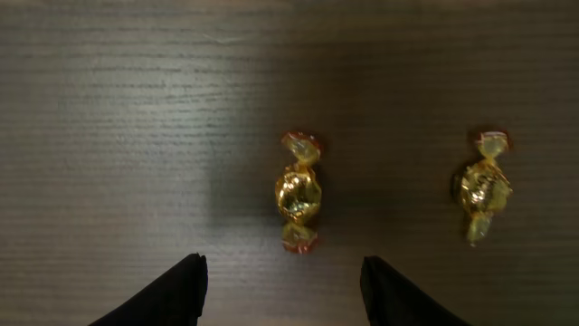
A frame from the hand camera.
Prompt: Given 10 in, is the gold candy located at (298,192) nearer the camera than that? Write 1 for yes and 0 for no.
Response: 1

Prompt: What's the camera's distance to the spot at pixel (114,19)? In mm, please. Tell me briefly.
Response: The spot at pixel (114,19) sits 122 mm from the camera.

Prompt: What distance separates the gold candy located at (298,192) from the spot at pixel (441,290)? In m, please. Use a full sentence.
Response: A straight line from the gold candy located at (298,192) to the spot at pixel (441,290) would be 0.101 m long.

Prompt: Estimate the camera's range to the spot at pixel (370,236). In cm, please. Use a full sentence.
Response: The spot at pixel (370,236) lies at roughly 15.0 cm from the camera.

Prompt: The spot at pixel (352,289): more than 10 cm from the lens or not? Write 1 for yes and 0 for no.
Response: 1

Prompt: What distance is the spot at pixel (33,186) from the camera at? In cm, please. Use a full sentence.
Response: In camera coordinates, the spot at pixel (33,186) has a depth of 13.6 cm.

